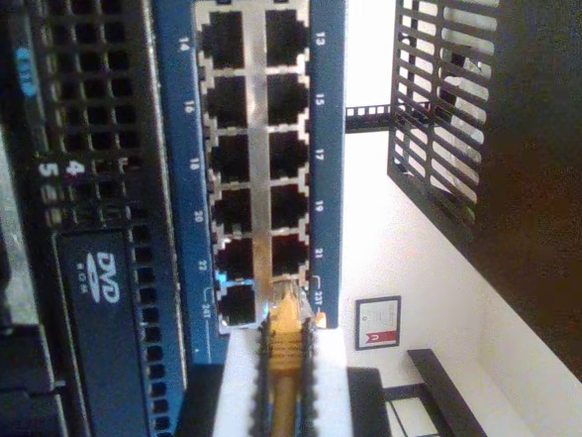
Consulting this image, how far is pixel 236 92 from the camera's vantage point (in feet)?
0.482

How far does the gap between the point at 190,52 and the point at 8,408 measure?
9.9 centimetres

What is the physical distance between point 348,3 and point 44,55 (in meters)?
0.069

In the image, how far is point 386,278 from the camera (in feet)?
13.802

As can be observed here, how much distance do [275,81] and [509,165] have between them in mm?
278

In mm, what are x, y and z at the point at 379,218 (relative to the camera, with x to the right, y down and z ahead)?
(578, 0, 3930)

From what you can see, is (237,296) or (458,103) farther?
(458,103)

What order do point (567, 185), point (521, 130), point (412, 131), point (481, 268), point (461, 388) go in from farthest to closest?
point (461, 388), point (412, 131), point (481, 268), point (521, 130), point (567, 185)

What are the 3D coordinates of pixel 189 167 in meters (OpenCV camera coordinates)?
(-0.025, -0.013, 0.149)

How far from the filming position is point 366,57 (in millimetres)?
2240

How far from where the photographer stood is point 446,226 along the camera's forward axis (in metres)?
0.494

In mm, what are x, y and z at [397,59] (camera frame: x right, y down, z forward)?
(104, -155, 589)

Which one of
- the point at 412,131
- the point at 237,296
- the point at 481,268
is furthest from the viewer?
the point at 412,131

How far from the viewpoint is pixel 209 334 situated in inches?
6.67

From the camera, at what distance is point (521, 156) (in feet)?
1.208

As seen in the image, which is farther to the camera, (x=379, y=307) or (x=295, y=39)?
(x=379, y=307)

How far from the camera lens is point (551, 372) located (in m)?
3.371

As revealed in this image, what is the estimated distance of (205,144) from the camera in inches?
5.86

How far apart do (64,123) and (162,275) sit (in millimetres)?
43

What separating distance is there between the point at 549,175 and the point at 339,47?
237 mm

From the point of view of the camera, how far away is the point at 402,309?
4376 millimetres

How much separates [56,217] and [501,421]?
13.569 feet

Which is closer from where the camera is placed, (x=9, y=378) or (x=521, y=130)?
(x=9, y=378)
